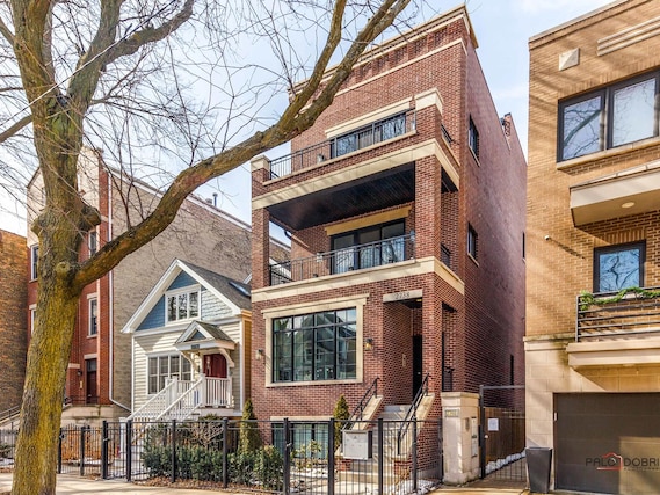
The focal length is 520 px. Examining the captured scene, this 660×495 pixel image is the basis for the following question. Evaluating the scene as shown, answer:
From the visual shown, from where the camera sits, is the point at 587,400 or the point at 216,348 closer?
the point at 587,400

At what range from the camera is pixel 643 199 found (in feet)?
31.8

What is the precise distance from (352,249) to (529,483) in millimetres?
7550

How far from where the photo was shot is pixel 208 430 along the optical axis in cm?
1228

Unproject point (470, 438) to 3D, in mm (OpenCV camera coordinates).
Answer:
(3115, 4248, 11627)

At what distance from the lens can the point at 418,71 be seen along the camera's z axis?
53.2 ft

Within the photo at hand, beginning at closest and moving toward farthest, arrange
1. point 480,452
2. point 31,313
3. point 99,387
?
point 480,452 < point 99,387 < point 31,313

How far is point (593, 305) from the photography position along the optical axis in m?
10.2

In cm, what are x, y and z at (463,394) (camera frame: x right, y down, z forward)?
(287, 317, 1127)

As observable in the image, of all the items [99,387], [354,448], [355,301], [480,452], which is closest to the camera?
[354,448]

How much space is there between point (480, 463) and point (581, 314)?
4.15 m

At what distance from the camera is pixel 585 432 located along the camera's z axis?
10360 millimetres

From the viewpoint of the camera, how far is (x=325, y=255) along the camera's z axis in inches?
629

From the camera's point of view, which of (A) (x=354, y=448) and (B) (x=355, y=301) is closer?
(A) (x=354, y=448)

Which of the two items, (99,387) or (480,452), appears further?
(99,387)

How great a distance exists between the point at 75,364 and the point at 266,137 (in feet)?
67.2

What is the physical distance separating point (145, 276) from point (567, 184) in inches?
738

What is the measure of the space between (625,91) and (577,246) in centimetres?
333

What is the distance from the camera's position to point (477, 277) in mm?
16725

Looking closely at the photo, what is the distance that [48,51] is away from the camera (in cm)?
691

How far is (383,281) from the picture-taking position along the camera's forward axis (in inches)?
540

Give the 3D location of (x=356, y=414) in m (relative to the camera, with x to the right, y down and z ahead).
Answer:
(0.67, 4.21, 13.19)

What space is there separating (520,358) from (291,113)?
63.6ft
